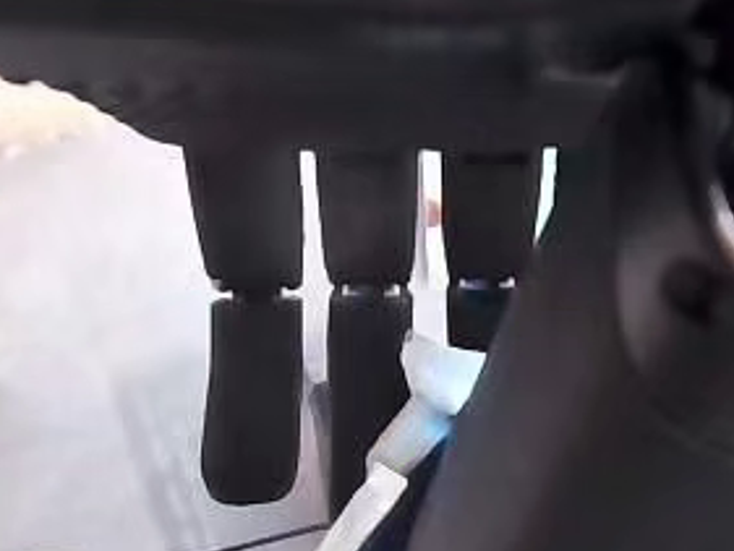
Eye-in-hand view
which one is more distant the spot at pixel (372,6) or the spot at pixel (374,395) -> spot at pixel (374,395)
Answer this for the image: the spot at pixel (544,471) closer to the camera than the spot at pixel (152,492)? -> yes
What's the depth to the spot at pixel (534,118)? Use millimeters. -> 68
